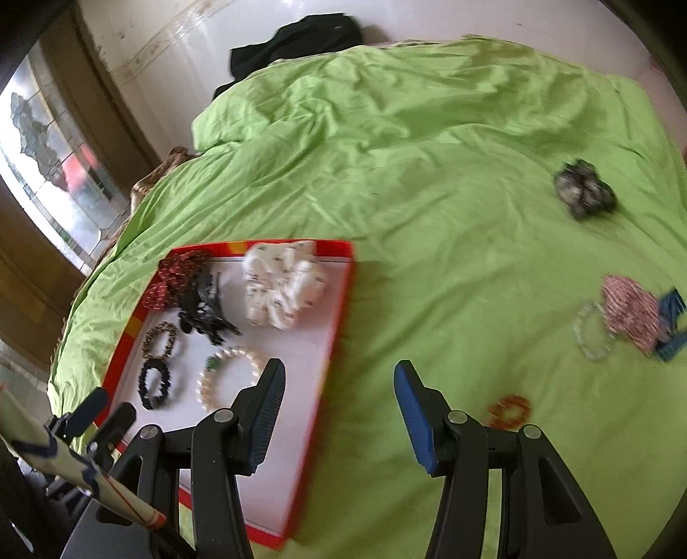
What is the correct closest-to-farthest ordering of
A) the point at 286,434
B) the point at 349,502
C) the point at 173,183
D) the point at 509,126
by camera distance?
1. the point at 349,502
2. the point at 286,434
3. the point at 509,126
4. the point at 173,183

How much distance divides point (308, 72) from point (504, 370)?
557 mm

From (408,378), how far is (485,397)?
0.349 ft

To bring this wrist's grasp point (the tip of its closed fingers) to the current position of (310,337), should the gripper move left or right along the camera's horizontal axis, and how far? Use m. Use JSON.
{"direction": "left", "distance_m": 0.026}

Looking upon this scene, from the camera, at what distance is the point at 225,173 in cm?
40.3

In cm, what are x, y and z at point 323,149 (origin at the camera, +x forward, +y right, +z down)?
(40.3, -2.6, -25.4)

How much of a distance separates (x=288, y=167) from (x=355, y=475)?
1.422 feet

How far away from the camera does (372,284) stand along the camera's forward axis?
0.794 feet

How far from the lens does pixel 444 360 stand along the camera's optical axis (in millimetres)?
184

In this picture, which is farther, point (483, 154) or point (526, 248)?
point (483, 154)

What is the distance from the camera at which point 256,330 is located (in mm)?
238

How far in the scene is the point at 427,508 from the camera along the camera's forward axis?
0.427ft

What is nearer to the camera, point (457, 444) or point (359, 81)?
point (457, 444)

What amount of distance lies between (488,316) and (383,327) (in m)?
0.089

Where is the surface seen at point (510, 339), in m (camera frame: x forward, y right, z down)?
(0.177, 0.136, 0.034)

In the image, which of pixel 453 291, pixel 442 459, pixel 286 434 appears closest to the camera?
pixel 442 459

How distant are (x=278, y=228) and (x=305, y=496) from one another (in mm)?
290

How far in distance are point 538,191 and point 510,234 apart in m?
0.117

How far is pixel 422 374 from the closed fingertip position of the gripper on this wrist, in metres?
0.083

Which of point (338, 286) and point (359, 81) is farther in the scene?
point (359, 81)

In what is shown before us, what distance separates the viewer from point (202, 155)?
0.511m

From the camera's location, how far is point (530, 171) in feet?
0.887

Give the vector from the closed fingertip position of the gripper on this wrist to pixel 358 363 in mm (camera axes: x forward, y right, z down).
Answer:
(71, 14, 15)

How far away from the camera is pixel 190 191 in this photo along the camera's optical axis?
1.381 ft

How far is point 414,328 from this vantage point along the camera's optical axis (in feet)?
0.672

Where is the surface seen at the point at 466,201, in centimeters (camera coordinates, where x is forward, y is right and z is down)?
(27.1, 15.1, -11.3)

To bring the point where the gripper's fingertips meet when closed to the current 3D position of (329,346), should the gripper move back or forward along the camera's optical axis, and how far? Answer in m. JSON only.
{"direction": "forward", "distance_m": 0.059}
